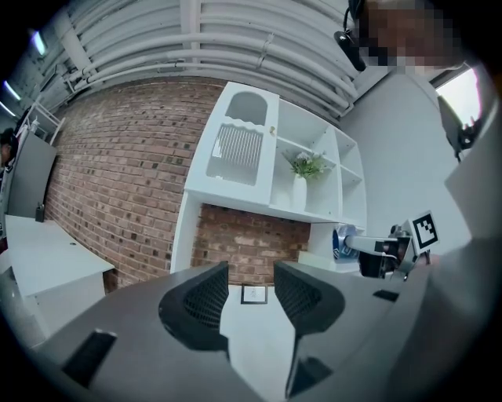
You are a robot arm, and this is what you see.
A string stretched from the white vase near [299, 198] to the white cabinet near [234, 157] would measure 13.8 inches.
